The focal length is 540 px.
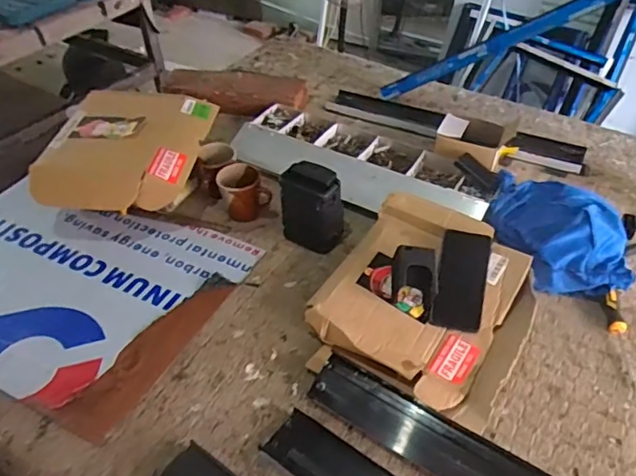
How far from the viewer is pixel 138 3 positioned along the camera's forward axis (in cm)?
194.3

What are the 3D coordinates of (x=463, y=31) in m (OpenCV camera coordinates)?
(0.708, -0.999, 2.604)

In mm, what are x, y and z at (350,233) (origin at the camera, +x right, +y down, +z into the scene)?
(60, -7, 986)

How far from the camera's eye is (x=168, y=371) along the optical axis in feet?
2.586

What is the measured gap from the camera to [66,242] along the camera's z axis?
3.326ft

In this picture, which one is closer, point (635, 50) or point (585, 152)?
point (585, 152)

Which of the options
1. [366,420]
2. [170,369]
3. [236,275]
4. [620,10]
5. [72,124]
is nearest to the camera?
[366,420]

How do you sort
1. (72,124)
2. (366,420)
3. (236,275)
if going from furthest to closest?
(72,124) → (236,275) → (366,420)

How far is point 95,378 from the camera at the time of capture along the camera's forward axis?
772mm

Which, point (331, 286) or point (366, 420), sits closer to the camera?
point (366, 420)

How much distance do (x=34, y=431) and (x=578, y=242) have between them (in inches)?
32.77

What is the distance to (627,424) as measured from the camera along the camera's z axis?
700mm

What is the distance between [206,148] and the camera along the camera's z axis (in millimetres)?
1052

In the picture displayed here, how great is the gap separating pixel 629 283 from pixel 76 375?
84.5 centimetres

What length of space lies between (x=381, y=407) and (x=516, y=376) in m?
0.207

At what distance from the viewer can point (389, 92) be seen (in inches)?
52.93

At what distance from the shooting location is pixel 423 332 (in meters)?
0.792

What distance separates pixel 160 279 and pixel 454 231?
1.632 ft

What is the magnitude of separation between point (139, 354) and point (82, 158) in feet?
1.376

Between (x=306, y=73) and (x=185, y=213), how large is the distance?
64.0 centimetres

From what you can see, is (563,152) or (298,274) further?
(563,152)

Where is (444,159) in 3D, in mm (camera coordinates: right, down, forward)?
(261, -161, 1099)

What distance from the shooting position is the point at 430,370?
74.9 cm
